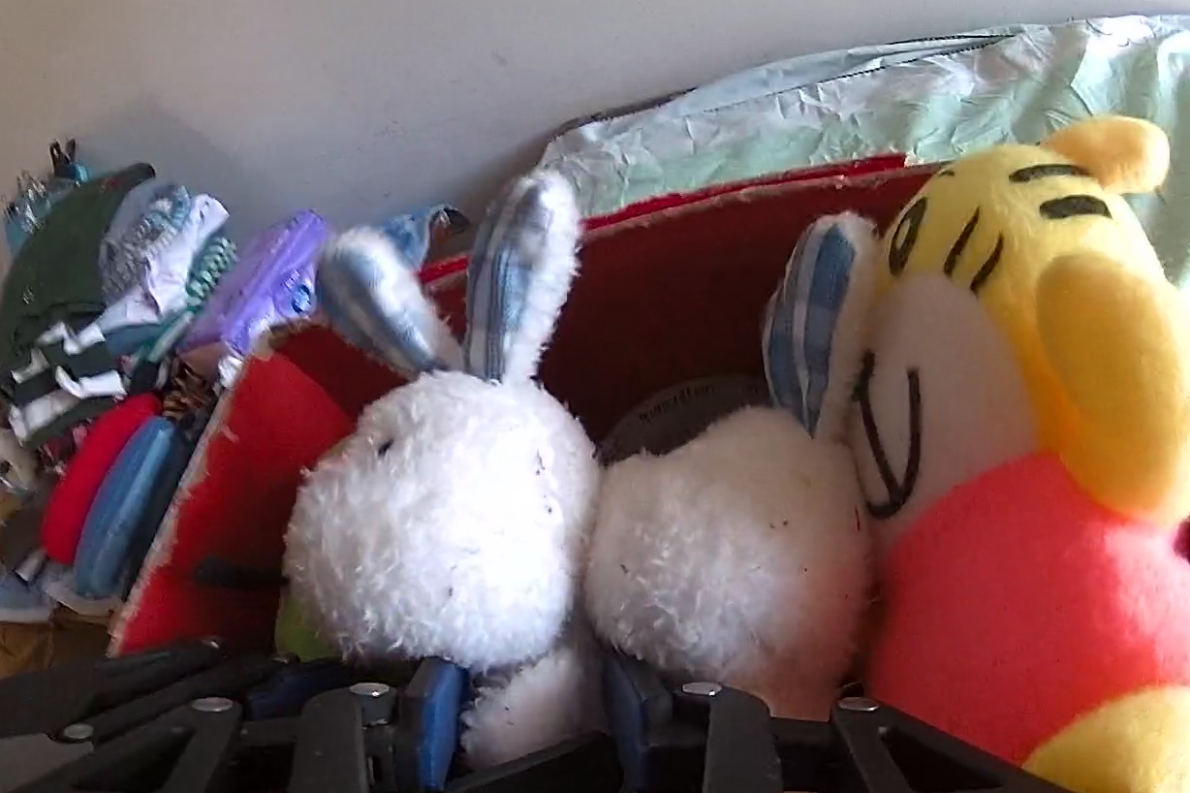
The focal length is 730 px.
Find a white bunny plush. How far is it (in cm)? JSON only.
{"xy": [438, 531], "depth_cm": 14.1}
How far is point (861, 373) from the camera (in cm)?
14.4
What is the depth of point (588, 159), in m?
0.511
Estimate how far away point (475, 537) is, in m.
0.142
